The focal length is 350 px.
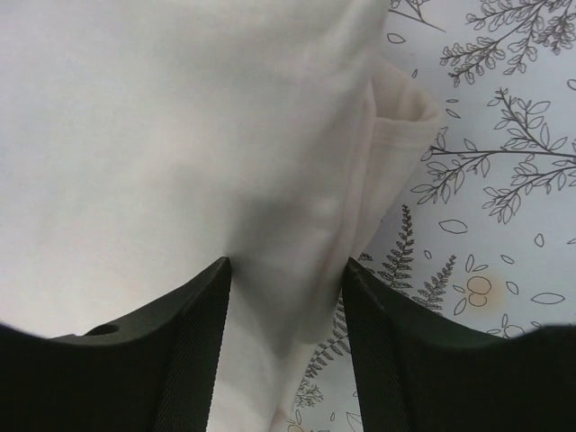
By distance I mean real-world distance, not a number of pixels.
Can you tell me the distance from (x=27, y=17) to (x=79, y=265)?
0.12 metres

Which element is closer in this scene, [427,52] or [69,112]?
[427,52]

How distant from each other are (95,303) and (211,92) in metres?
0.13

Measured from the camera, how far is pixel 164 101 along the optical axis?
147 millimetres

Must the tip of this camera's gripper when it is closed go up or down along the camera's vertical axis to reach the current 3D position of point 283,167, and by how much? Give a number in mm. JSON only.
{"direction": "up", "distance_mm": 39}

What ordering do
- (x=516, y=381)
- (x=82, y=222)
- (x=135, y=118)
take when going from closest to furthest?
(x=516, y=381)
(x=135, y=118)
(x=82, y=222)

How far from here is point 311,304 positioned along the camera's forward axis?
14.9 cm

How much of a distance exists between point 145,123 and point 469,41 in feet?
0.43

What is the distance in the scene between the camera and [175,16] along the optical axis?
0.454 ft

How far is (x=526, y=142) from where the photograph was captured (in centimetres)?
12.4

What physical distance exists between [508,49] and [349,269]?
0.09 m

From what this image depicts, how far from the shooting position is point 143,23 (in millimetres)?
144

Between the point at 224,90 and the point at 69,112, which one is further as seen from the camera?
the point at 69,112

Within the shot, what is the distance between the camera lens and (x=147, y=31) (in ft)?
0.47

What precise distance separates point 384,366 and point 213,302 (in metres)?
0.06

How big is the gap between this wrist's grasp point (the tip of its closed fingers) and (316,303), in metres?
0.02

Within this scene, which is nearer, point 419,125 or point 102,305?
point 419,125

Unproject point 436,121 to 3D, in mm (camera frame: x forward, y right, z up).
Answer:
(126, 53, 35)

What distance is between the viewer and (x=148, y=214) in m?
0.16

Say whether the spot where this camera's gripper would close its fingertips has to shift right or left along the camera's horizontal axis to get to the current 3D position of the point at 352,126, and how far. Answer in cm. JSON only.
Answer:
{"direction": "right", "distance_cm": 2.4}

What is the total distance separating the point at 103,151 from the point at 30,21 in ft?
0.23

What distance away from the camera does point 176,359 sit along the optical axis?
0.08m

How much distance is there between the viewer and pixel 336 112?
126 millimetres

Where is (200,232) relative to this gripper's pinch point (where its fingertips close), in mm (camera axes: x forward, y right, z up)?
(5, -37, 14)

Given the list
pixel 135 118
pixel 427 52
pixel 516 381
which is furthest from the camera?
pixel 135 118

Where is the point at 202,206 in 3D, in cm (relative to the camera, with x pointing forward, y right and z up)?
(15.0, -3.7, 0.6)

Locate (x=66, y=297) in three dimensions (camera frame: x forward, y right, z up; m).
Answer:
(0.197, -0.125, -0.044)
